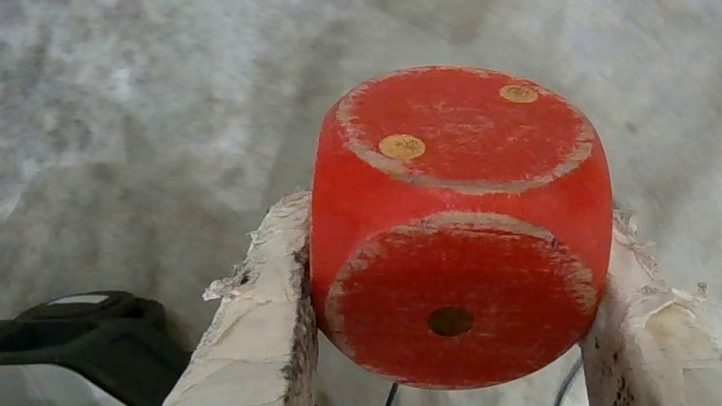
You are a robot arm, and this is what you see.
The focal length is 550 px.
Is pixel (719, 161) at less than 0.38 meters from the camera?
No.
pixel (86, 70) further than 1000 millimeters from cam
No.
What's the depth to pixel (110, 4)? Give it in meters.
~0.554 meters.
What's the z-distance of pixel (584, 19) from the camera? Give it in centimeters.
~49.8 centimeters.
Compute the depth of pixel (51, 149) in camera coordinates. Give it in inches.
~22.9 inches.
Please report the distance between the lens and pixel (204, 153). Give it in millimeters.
~561 millimeters.
